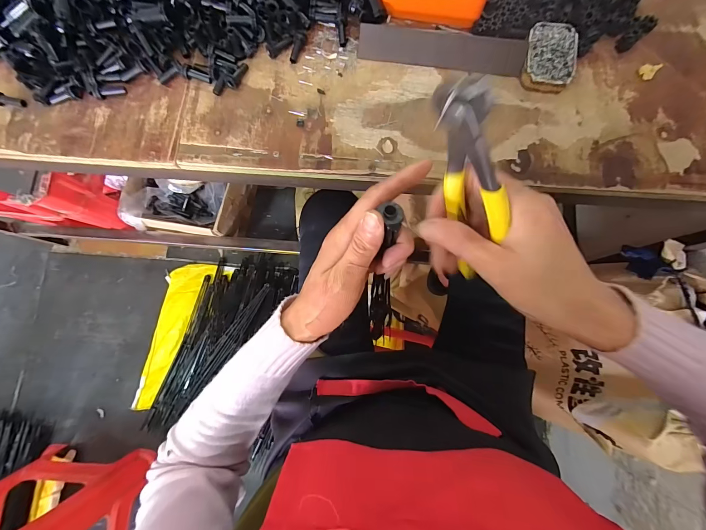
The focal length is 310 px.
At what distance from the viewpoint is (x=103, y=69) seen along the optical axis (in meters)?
0.421

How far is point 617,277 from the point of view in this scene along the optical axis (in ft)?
2.008

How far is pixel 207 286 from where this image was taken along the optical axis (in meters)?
1.092

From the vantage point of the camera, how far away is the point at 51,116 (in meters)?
0.416

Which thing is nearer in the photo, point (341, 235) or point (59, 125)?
point (341, 235)

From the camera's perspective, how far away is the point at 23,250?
44.70 inches

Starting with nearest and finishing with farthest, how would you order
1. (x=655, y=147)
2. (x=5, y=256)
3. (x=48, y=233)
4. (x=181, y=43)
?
(x=655, y=147) → (x=181, y=43) → (x=48, y=233) → (x=5, y=256)

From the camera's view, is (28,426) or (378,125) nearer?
(378,125)

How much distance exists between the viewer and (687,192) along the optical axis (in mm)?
379

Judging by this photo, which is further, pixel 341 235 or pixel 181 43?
pixel 181 43

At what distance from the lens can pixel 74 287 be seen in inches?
43.71

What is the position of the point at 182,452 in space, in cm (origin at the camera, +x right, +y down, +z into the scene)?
(-16.8, 18.4, 30.5)

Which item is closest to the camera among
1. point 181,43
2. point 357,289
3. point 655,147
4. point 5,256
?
point 357,289

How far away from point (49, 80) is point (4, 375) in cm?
116.1

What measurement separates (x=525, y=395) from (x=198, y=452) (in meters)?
0.454

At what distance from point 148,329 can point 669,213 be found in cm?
148.5

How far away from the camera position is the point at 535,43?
39.7 centimetres

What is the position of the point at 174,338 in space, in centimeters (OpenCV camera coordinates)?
(-61.2, 25.1, 106.3)

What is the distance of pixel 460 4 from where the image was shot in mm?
407

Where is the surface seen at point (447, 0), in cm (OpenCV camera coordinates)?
(12.5, -34.9, 40.8)

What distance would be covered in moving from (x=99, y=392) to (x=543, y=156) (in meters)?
1.406

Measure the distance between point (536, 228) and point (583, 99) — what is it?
1.124 ft

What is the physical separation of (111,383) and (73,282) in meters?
0.390
